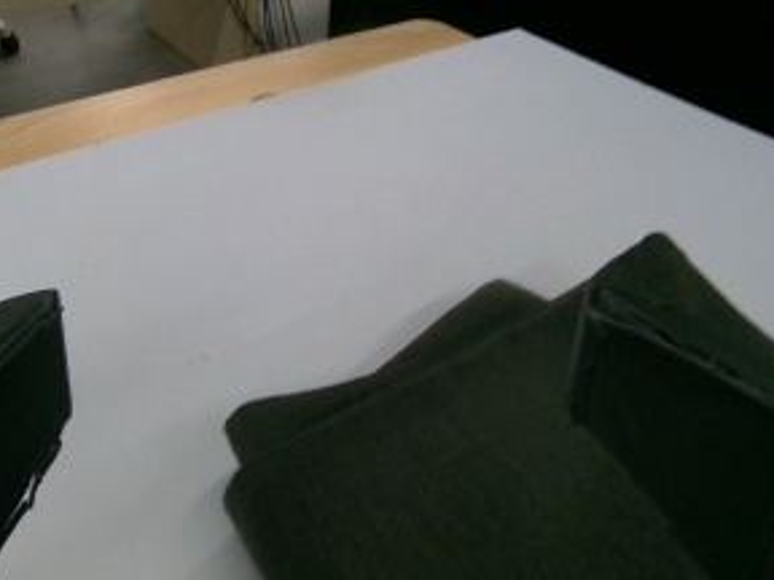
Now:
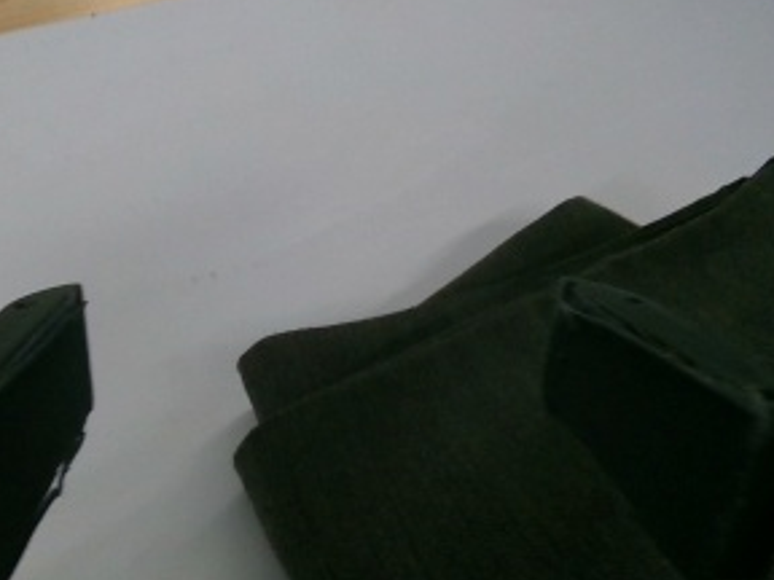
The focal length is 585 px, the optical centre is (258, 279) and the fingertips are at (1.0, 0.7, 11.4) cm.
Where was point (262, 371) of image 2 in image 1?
[244, 431]
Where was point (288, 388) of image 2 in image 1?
[264, 446]
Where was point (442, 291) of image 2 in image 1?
[392, 360]
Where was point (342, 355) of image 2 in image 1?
[308, 417]
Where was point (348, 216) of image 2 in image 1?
[314, 303]
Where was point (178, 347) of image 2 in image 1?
[175, 419]
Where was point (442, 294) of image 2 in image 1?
[393, 362]
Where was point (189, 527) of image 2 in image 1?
[185, 569]
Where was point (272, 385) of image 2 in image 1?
[250, 441]
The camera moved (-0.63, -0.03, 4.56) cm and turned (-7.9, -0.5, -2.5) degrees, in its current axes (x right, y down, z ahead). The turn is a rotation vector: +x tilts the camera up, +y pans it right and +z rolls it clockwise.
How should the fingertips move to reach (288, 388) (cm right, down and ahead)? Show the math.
In image 1: (264, 446)
Lens distortion: small
Corrected for the turn = (264, 446) rotated by (7.9, 0.5, 2.5) degrees = (264, 362)
Parallax in y = 362 - 388 = -26 px
Pixels from centre = 362 - 279 = 83 px
Depth = (focal length * move down - pixels from centre * move ahead) / parallax = (585 * (-0.03) - 83 * 4.56) / (-26) = (-17.55 - 378.48) / (-26) = -396.03 / (-26) = 15.2 cm
Right of the camera = (x - centre x) * depth / focal length = (288 - 258) * 15.2 / 585 = 0.8 cm
Down from the camera = (y - centre y) * depth / focal length = (388 - 279) * 15.2 / 585 = 2.8 cm
Offset = (right, down, depth) - fingertips = (0.8, 2.8, 15.2) - (1.0, 0.7, 11.4) = (-0.2, 2.1, 3.8) cm
If I closed now, would that point be between the fingertips? no
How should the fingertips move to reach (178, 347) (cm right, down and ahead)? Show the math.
In image 1: (175, 419)
Lens distortion: small
Corrected for the turn = (175, 419) rotated by (7.9, 0.5, 2.5) degrees = (178, 332)
Parallax in y = 332 - 347 = -15 px
Pixels from centre = 332 - 279 = 53 px
Depth = (focal length * move down - pixels from centre * move ahead) / parallax = (585 * (-0.03) - 53 * 4.56) / (-15) = (-17.55 - 241.68) / (-15) = -259.23 / (-15) = 17.3 cm
Right of the camera = (x - centre x) * depth / focal length = (178 - 258) * 17.3 / 585 = -2.4 cm
Down from the camera = (y - centre y) * depth / focal length = (347 - 279) * 17.3 / 585 = 2.0 cm
Offset = (right, down, depth) - fingertips = (-2.4, 2.0, 17.3) - (1.0, 0.7, 11.4) = (-3.4, 1.3, 5.9) cm
If I closed now, would that point be between the fingertips? no
